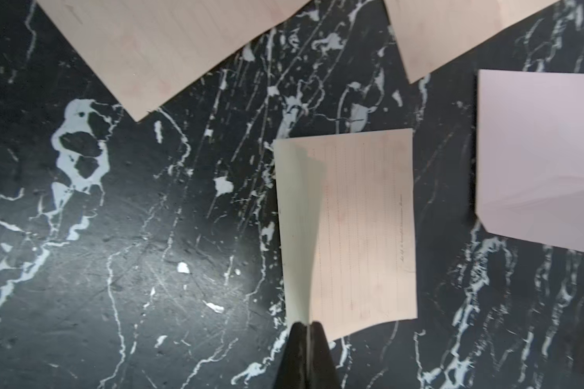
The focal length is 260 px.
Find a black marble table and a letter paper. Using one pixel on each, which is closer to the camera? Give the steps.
Black marble table: at (107, 272), depth ~ 14.2 cm
Letter paper: at (368, 232), depth ~ 19.6 cm
Compare the depths: 14.2 < 19.6
Closer to the camera: black marble table
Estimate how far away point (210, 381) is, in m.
0.17
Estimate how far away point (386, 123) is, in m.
0.19
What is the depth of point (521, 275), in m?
0.27
